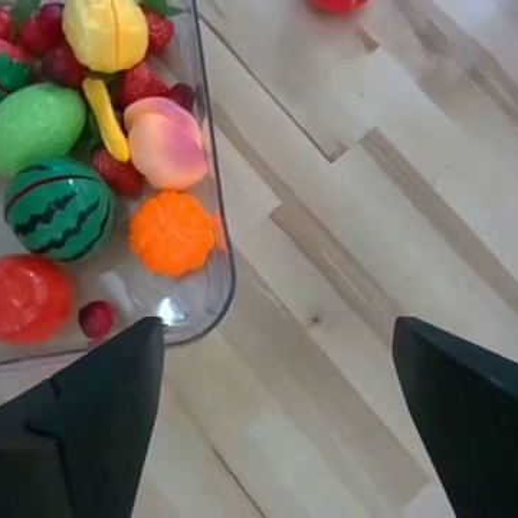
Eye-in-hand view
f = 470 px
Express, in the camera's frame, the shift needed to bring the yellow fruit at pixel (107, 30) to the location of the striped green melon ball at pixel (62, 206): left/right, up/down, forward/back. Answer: 0.020 meters to the left / 0.101 meters down / 0.012 meters back
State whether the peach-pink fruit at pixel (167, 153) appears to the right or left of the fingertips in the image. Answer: Left
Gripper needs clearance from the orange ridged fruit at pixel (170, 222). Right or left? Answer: Right
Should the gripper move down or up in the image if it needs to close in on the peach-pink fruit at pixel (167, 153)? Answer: Up
